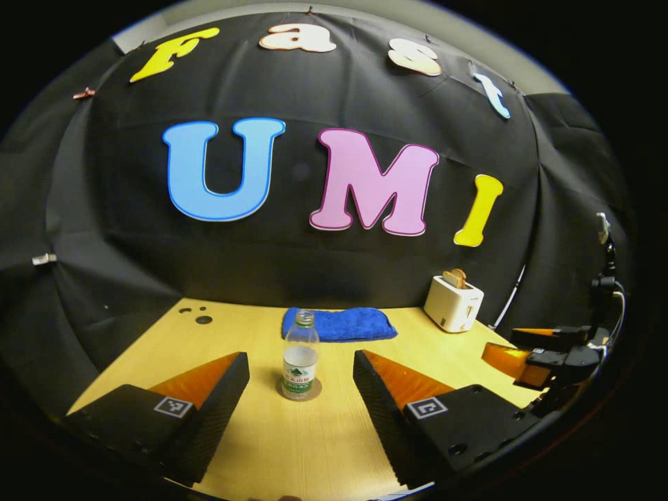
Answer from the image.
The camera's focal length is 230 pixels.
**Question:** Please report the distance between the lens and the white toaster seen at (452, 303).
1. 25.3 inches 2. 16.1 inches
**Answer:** 1.

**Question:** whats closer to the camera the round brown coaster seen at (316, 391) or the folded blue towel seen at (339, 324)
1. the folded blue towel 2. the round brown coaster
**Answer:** 2.

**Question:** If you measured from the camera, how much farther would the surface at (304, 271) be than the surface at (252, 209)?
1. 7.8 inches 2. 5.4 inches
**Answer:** 2.

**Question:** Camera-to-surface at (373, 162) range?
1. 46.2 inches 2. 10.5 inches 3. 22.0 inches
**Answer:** 3.

